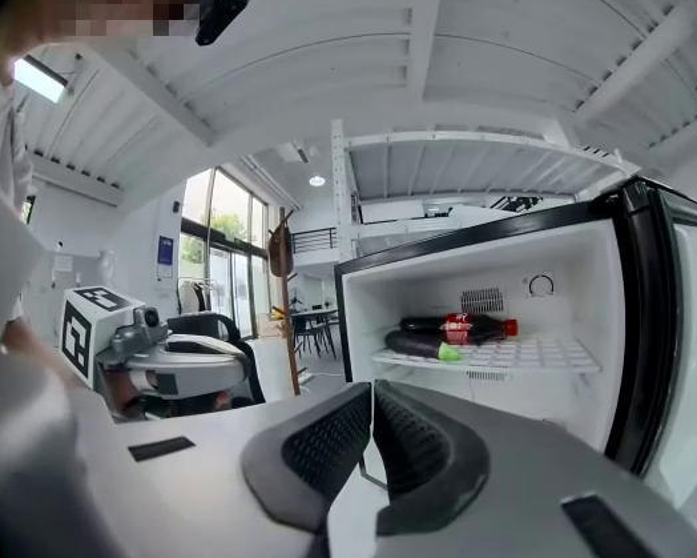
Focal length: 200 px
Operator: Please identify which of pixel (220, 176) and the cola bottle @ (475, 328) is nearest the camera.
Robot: The cola bottle @ (475, 328) is in front.
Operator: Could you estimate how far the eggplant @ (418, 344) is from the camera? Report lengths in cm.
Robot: Around 31.3 cm.
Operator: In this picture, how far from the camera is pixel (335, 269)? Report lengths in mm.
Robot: It's about 373 mm away.
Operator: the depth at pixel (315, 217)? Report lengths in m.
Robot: Approximately 6.731 m.
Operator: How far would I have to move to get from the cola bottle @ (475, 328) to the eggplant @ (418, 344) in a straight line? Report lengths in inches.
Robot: approx 4.3 in
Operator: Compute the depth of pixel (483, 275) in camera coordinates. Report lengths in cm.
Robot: Depth: 35.3 cm.
